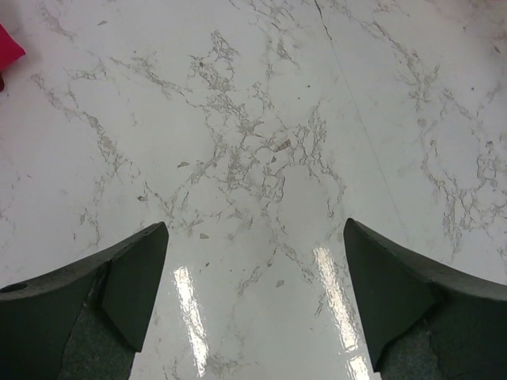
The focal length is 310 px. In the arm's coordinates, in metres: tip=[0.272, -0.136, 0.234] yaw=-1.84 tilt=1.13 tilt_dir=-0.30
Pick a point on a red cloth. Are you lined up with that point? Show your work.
Red cloth: at (14, 51)
Spot straight below the gripper: (244, 254)
Error right in the picture ≈ -0.272 m
Error up in the picture ≈ 0.231 m
Picture right, in the arm's axes = (cos(yaw), sin(yaw)) = (cos(-1.84), sin(-1.84)) = (-0.266, -0.964)
Picture up, in the arm's axes = (-sin(yaw), cos(yaw)) = (0.964, -0.266)
Move = error right × picture right + error up × picture up = -0.272 × (-0.266, -0.964) + 0.231 × (0.964, -0.266) = (0.295, 0.201) m
New position = tip + move = (0.272, -0.136) + (0.295, 0.201) = (0.567, 0.065) m
Length of the move = √(0.295² + 0.201²) = 0.357 m
Lined up (within 0.02 m)? 0.357 ≥ 0.02, so no
